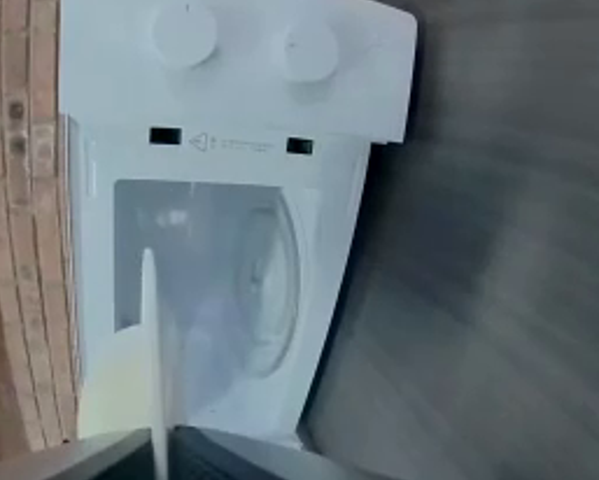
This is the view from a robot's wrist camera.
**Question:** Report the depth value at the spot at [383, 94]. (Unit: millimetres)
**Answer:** Around 255 millimetres.

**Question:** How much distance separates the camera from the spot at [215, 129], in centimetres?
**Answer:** Around 24.1 centimetres.

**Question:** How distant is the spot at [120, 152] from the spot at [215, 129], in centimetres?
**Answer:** Around 7.0 centimetres.

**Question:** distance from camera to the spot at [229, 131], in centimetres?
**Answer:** Around 24.6 centimetres.

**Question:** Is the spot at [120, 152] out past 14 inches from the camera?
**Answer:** No.

